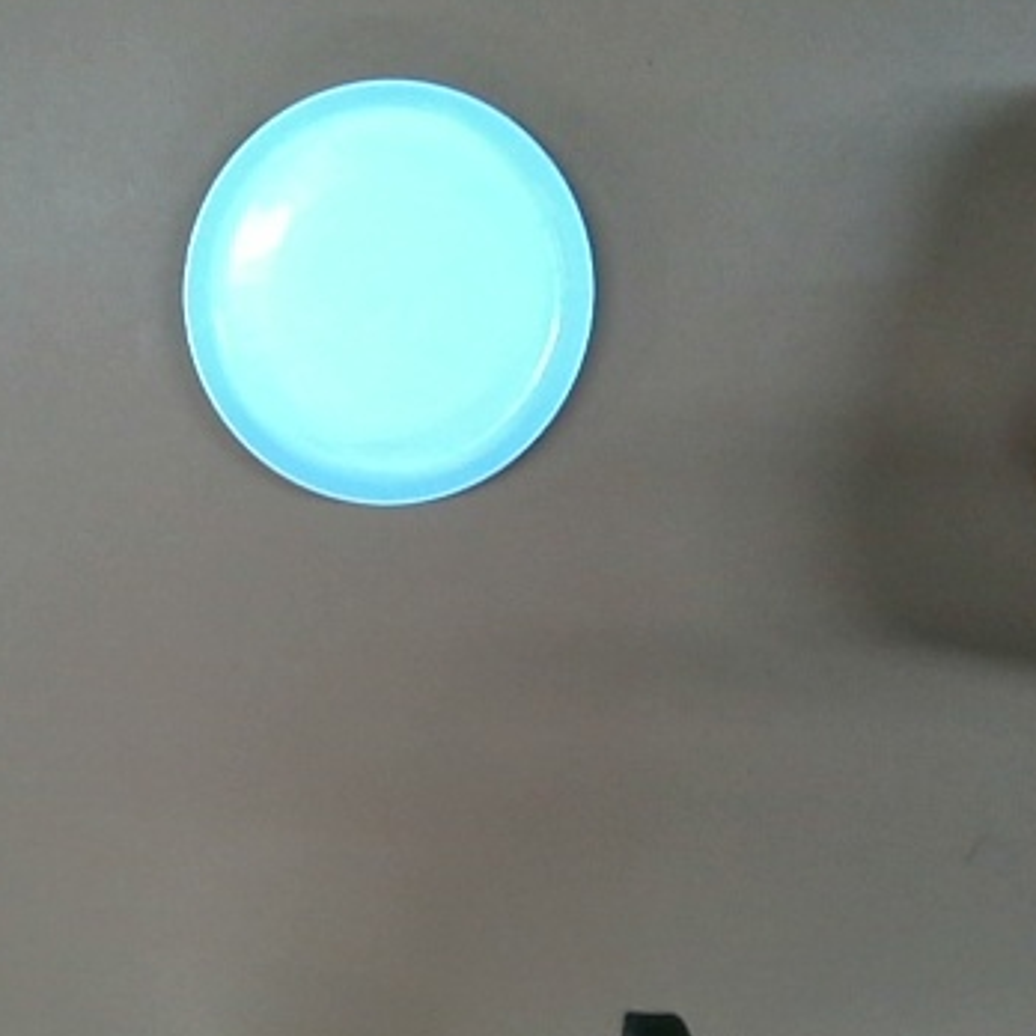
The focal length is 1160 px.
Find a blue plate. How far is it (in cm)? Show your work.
Position in the image: (391, 263)
Opposite edges: (389, 81), (389, 504)
Span in the image = 504 - 81 = 423 px
Real span ≈ 18.6 cm
Depth = focal length × real span / span in the image = 1160 × 18.6 / 423 = 51.0 cm
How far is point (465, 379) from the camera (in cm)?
54.3
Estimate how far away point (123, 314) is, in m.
0.550
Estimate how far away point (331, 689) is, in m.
0.595
